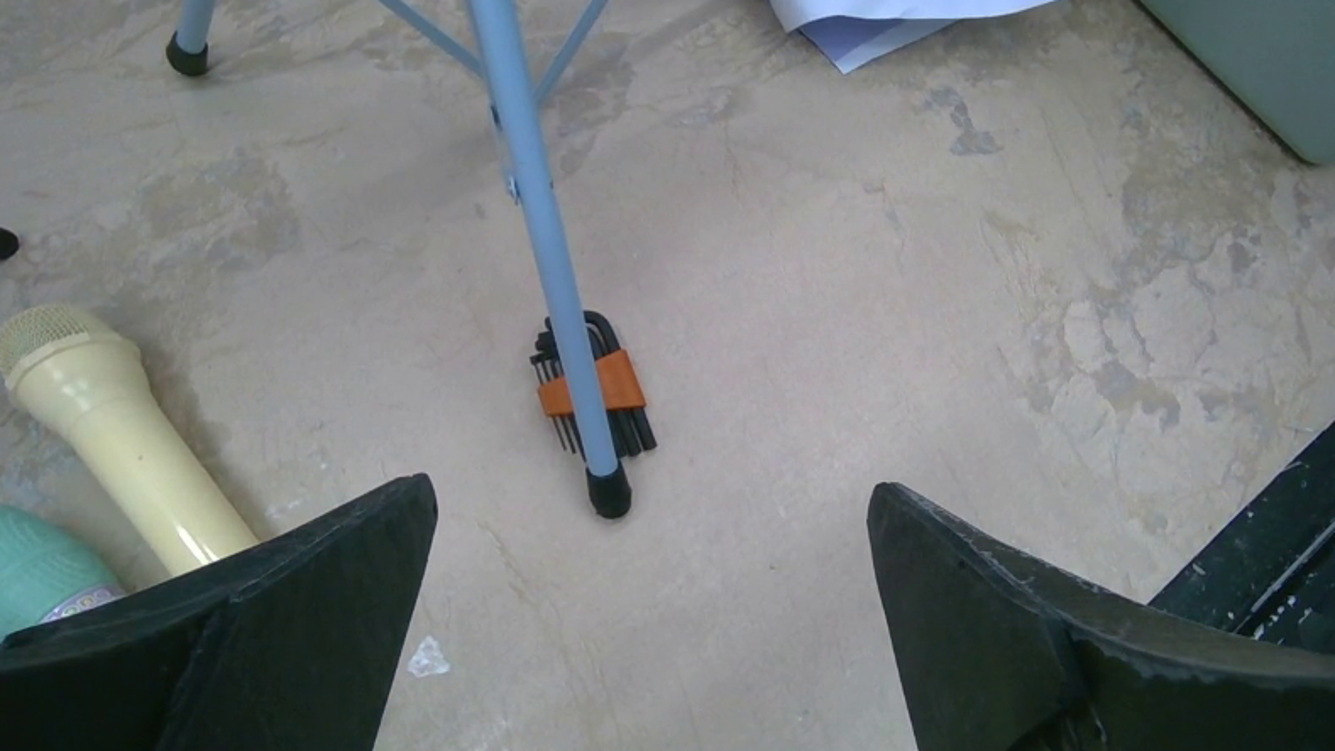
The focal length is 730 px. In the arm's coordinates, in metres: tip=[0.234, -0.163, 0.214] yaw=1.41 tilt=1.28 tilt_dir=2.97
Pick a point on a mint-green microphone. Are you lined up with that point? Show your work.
Mint-green microphone: at (36, 577)
Where the gripper would land if lowered vertically: (650, 616)
Error right in the picture ≈ -0.243 m
Error up in the picture ≈ 0.005 m
Picture right, in the arm's axes = (cos(yaw), sin(yaw)) = (cos(1.41), sin(1.41)) = (0.160, 0.987)
Picture up, in the arm's axes = (-sin(yaw), cos(yaw)) = (-0.987, 0.160)
Move = error right * picture right + error up * picture up = -0.243 * (0.160, 0.987) + 0.005 * (-0.987, 0.160) = (-0.044, -0.239) m
Target = tip + move = (0.234, -0.163) + (-0.044, -0.239) = (0.190, -0.402) m
Length of the move = sqrt((-0.044)^2 + (-0.239)^2) = 0.243 m
Lined up (within 0.02 m)? 0.243 >= 0.02, so no
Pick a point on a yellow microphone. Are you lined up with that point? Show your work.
Yellow microphone: at (71, 369)
Where the gripper would land if lowered vertically: (650, 616)
Error right in the picture ≈ -0.255 m
Error up in the picture ≈ 0.092 m
Picture right, in the arm's axes = (cos(yaw), sin(yaw)) = (cos(1.41), sin(1.41)) = (0.160, 0.987)
Picture up, in the arm's axes = (-sin(yaw), cos(yaw)) = (-0.987, 0.160)
Move = error right * picture right + error up * picture up = -0.255 * (0.160, 0.987) + 0.092 * (-0.987, 0.160) = (-0.132, -0.237) m
Target = tip + move = (0.234, -0.163) + (-0.132, -0.237) = (0.102, -0.400) m
Length of the move = sqrt((-0.132)^2 + (-0.237)^2) = 0.271 m
Lined up (within 0.02 m)? 0.271 >= 0.02, so no
